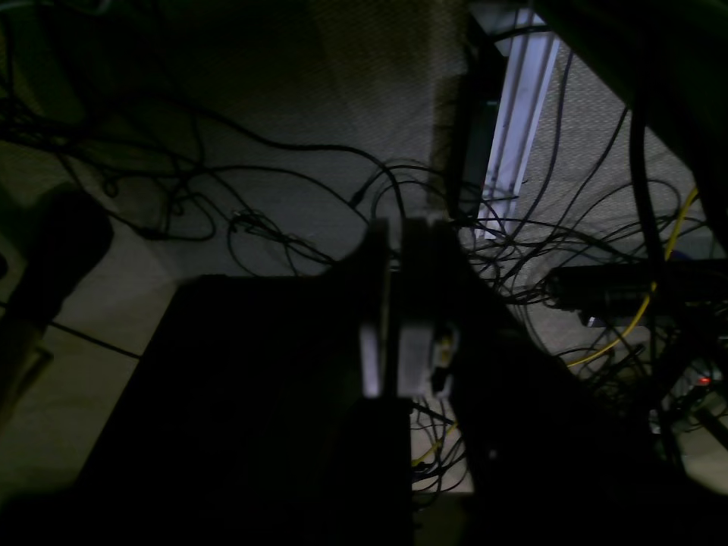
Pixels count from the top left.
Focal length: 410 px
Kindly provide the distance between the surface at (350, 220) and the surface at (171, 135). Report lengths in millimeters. ~302 mm
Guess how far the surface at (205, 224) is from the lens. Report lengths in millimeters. ~764 mm
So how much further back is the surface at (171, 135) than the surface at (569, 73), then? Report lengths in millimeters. ~134 mm
